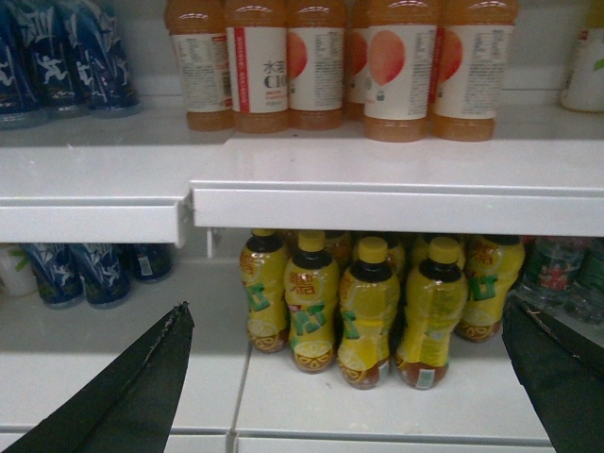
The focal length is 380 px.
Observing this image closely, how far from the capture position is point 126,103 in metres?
0.543

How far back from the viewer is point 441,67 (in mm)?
373

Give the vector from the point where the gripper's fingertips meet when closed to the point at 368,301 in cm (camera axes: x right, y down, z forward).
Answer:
(5.4, 4.9, 30.7)

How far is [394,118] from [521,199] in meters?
0.148

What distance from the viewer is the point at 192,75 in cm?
43.0

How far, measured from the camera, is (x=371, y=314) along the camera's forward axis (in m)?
0.415

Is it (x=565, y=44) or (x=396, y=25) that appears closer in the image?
(x=396, y=25)

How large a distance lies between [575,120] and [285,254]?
403 mm

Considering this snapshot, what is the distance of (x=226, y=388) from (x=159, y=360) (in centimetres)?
45.1

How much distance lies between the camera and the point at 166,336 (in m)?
0.083

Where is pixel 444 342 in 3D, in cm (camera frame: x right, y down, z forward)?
(15.7, 12.5, 44.1)

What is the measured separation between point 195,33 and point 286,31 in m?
0.100

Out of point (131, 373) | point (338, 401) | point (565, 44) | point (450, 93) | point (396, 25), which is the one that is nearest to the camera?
point (131, 373)

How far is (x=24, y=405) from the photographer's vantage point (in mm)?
478

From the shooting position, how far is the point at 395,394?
0.479 meters

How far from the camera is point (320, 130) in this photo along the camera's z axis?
17.06 inches

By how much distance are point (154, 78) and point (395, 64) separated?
1.281 feet

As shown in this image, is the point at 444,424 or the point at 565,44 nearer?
the point at 444,424

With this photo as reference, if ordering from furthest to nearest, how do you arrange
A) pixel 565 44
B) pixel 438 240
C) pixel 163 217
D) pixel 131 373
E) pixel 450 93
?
pixel 565 44 → pixel 438 240 → pixel 450 93 → pixel 163 217 → pixel 131 373

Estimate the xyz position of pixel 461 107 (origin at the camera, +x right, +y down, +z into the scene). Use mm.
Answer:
(147, -126, 369)

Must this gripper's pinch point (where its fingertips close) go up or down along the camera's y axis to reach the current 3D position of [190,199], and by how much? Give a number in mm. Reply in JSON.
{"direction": "up", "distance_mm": 51}

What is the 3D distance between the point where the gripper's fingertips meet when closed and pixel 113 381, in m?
0.055

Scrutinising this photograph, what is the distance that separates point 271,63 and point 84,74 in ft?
0.981

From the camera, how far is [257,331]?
517mm

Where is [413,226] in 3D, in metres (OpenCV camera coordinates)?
(0.077, -0.007, 0.284)

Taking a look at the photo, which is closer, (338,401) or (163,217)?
(163,217)

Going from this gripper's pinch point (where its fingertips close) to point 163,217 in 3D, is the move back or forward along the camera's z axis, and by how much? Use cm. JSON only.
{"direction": "forward", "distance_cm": 18.8}
